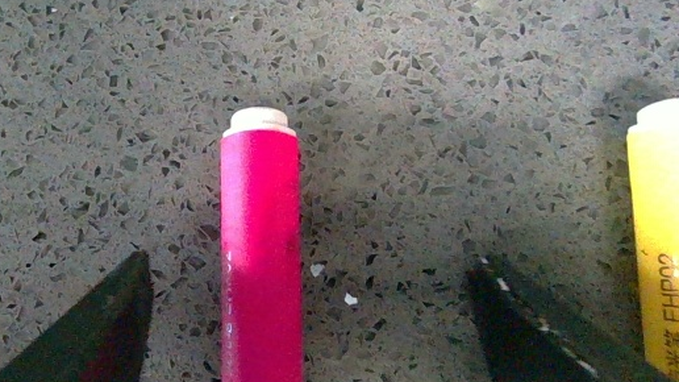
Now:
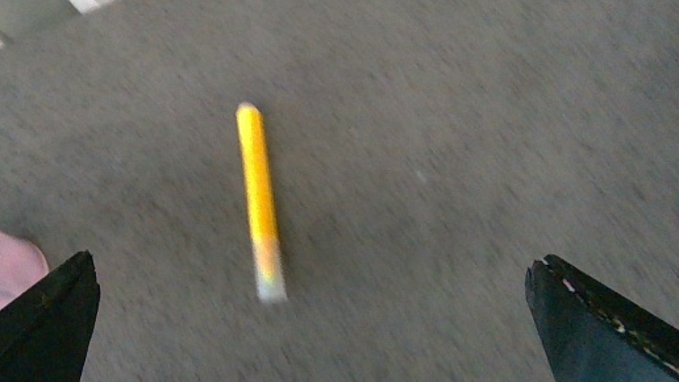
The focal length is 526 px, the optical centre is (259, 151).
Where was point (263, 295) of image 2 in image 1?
out of view
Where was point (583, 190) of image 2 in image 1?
out of view
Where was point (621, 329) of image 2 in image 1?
on the gripper
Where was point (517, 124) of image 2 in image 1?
out of view
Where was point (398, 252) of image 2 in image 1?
out of view
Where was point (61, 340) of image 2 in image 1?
on the gripper
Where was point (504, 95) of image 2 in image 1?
out of view
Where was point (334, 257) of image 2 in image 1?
out of view
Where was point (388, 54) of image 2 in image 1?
out of view
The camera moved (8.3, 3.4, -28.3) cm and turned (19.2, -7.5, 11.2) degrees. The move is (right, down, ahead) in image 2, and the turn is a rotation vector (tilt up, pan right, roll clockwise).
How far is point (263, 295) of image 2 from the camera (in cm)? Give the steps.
In image 1: out of view, so can't triangulate
Depth ≈ 31.1 cm
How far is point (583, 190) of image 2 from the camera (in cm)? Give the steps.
In image 1: out of view, so can't triangulate
Depth ≈ 27.9 cm
